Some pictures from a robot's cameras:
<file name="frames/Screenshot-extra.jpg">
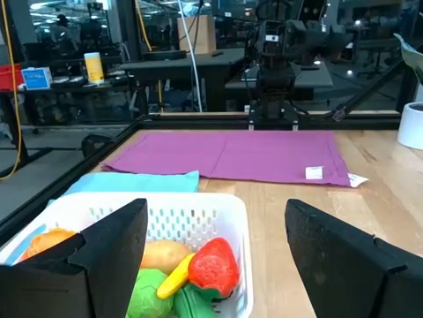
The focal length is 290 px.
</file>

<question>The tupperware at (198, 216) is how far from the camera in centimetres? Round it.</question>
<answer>29 centimetres</answer>
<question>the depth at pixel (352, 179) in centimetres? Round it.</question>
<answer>48 centimetres</answer>
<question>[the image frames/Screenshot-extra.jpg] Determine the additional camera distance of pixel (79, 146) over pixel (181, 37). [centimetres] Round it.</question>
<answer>188 centimetres</answer>
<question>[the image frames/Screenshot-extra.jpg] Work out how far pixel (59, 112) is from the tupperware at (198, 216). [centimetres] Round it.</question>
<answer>401 centimetres</answer>
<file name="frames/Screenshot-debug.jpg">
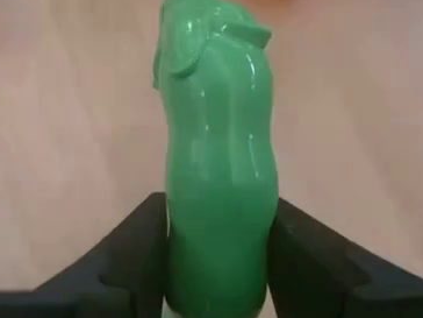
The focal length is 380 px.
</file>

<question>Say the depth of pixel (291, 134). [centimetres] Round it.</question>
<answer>22 centimetres</answer>
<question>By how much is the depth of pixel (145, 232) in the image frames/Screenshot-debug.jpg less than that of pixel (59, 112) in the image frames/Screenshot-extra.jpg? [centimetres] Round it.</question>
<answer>361 centimetres</answer>
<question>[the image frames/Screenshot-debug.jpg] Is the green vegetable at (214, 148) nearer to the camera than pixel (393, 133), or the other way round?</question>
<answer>The green vegetable at (214, 148)</answer>
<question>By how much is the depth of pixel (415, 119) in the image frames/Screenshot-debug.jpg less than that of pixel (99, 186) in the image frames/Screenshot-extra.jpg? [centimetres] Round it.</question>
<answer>25 centimetres</answer>
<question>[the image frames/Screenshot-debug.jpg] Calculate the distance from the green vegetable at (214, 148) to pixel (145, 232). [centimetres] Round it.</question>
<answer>2 centimetres</answer>
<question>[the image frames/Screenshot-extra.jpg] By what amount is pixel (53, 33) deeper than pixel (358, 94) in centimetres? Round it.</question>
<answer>260 centimetres</answer>
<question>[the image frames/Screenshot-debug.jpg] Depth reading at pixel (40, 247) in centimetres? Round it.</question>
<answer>18 centimetres</answer>
